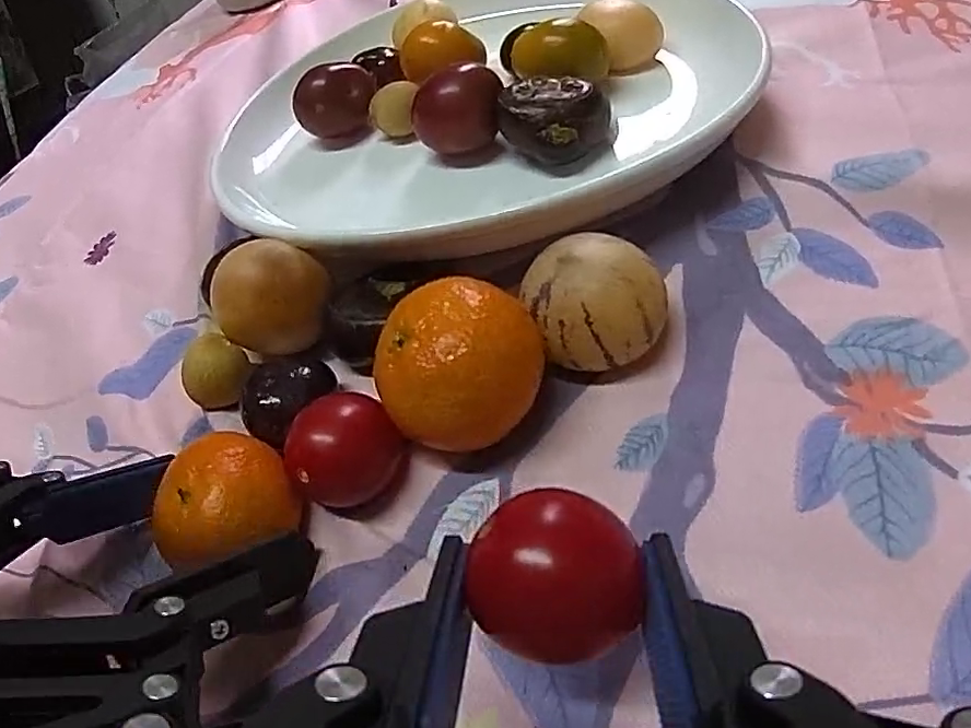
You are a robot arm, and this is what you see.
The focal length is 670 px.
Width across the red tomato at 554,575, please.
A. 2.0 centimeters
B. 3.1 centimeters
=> B.
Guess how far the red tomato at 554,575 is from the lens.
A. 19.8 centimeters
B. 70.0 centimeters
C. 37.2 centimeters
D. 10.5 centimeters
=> D.
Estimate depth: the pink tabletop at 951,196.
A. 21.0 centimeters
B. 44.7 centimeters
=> A.
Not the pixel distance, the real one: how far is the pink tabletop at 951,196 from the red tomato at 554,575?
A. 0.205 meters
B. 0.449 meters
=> A.
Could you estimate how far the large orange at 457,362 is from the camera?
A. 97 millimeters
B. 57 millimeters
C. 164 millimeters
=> C.
